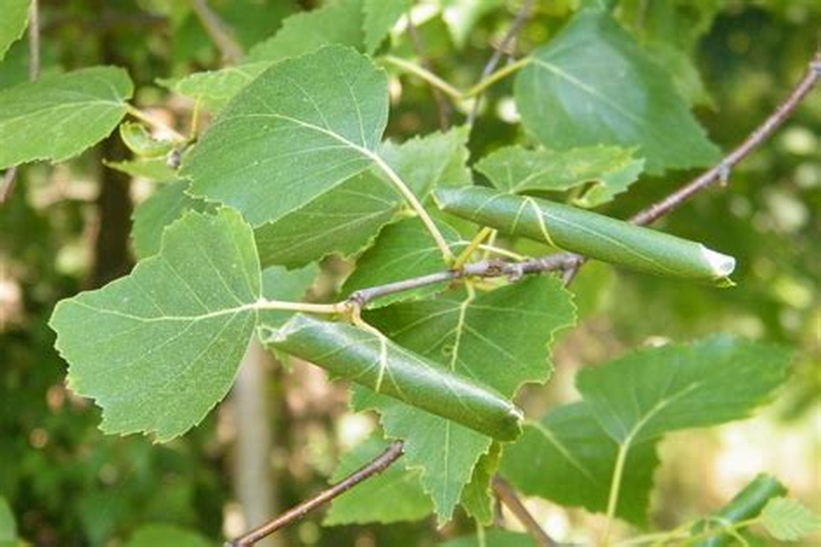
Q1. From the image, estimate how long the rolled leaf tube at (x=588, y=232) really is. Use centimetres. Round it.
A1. approximately 5 centimetres

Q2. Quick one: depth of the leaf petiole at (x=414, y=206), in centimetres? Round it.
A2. approximately 34 centimetres

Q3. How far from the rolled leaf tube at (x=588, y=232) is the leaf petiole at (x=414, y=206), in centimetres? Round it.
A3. approximately 4 centimetres

